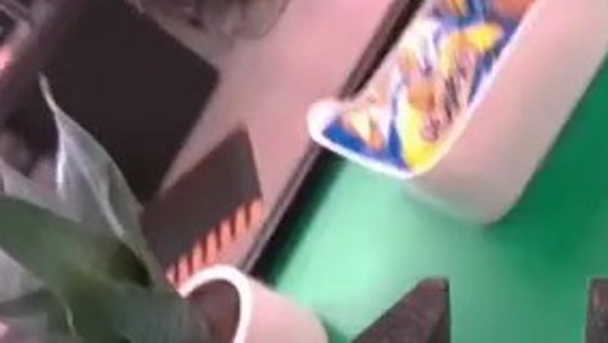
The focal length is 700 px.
Measured from the camera, the closer of pixel [61, 95] and pixel [16, 230] is pixel [16, 230].
When pixel [277, 133] and pixel [514, 271] are compared by distance to the camera, the closer is pixel [514, 271].
The distance from the camera to pixel [279, 138] is 2.41 m.
Relative to the camera, pixel [118, 35] sits at a depth of 2.68 m.
Relative to the camera, pixel [587, 35] sits at a depth of 0.41 m.
Taking depth into account, pixel [16, 230] and pixel [514, 271] are 0.26 m apart.
A string stretched from pixel [61, 95] to pixel [279, 138] would measure 0.78 m.
